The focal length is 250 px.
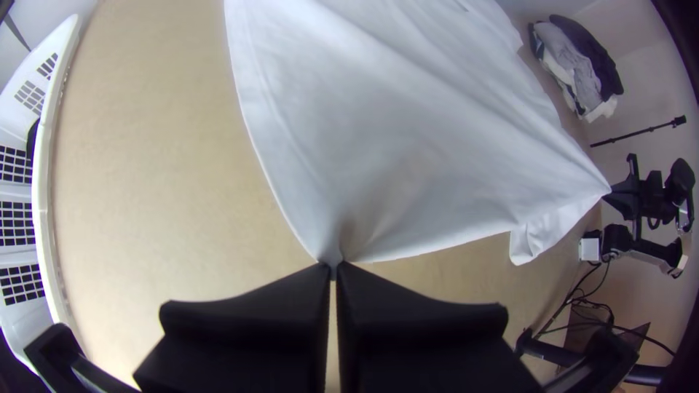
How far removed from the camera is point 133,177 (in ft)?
0.61

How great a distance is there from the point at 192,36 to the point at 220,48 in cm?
4.6

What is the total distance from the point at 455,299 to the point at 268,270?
0.21m

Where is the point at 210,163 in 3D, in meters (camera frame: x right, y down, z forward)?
(-0.109, -0.034, 0.206)

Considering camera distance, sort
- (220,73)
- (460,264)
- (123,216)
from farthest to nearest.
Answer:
(460,264) > (220,73) > (123,216)

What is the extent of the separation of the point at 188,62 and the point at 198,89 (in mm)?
42

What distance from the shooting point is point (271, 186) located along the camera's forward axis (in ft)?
0.71

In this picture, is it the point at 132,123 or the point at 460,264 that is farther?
the point at 460,264

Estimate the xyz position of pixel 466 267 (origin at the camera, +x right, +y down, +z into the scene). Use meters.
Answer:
(0.161, 0.079, 0.262)

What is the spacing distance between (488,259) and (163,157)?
0.39 meters

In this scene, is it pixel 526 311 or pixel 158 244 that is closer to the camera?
pixel 158 244

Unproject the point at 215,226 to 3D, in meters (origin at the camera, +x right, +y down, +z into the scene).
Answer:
(-0.102, 0.022, 0.202)

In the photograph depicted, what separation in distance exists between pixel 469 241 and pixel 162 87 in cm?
38.6

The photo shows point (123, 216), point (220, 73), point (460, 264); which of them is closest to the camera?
point (123, 216)

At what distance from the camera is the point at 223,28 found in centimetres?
22.0

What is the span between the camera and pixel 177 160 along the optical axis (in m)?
0.20

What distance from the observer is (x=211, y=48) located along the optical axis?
0.21m

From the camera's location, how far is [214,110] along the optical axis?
0.21 meters

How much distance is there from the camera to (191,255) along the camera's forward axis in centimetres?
19.4

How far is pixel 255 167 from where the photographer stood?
21.7 centimetres

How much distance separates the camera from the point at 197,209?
20.0 cm

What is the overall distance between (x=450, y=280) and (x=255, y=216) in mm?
220

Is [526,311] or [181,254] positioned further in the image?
[526,311]
